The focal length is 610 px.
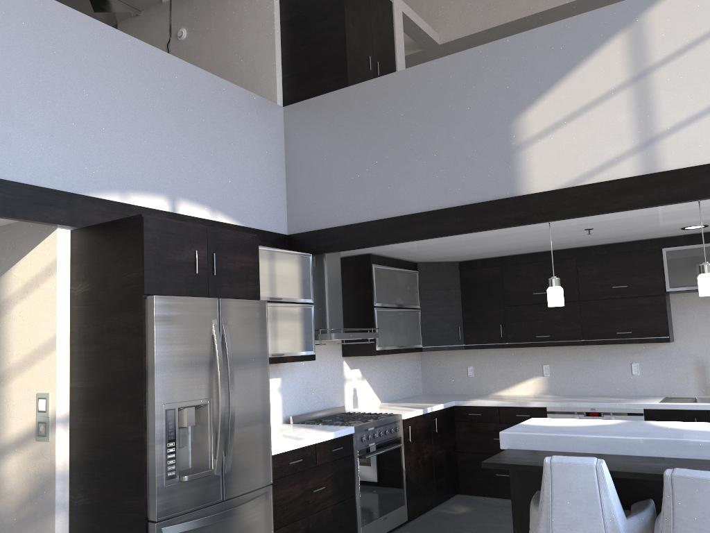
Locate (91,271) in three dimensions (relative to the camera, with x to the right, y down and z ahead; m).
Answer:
(-1.42, -0.03, 3.32)

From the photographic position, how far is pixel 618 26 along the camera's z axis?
378 centimetres

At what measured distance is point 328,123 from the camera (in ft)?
16.2

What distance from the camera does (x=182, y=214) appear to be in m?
4.11

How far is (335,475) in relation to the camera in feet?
13.8

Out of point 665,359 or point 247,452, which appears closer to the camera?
point 247,452

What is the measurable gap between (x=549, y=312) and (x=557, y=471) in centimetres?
332

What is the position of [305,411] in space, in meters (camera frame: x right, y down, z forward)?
(-0.41, 1.12, 5.08)

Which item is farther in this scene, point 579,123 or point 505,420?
point 505,420

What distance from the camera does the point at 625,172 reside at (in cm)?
370

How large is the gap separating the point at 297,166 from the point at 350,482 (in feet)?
8.24

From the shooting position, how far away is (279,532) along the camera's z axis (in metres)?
3.68

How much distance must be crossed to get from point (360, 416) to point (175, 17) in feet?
13.8

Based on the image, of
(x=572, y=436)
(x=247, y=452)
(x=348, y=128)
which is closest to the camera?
(x=572, y=436)

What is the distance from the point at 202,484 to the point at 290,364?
1.86 m

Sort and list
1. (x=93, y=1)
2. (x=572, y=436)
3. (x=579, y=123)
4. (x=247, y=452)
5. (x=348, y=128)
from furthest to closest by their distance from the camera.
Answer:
(x=93, y=1)
(x=348, y=128)
(x=579, y=123)
(x=247, y=452)
(x=572, y=436)

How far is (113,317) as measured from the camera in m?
3.19

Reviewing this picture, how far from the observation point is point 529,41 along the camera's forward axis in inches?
161

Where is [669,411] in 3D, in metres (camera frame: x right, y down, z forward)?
(2.53, 1.09, 4.95)

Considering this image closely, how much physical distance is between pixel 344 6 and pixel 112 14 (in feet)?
9.02

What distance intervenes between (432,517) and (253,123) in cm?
356

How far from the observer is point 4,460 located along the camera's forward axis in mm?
3518

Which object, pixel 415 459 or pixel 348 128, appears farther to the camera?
pixel 415 459
